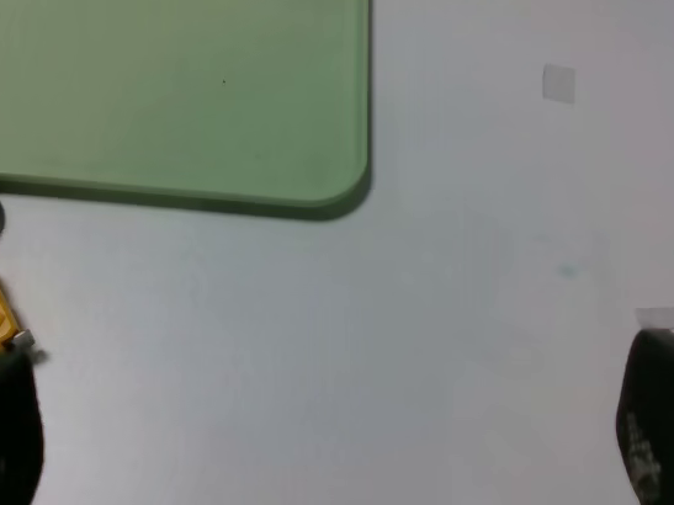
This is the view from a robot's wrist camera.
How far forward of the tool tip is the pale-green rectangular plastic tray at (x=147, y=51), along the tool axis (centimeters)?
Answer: 36.7
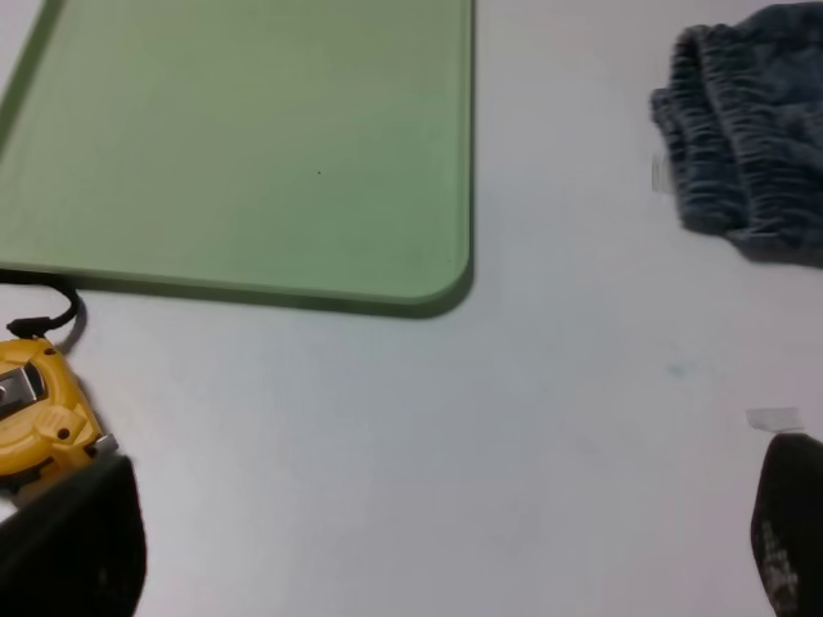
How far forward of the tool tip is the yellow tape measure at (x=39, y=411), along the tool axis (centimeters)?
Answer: 19.4
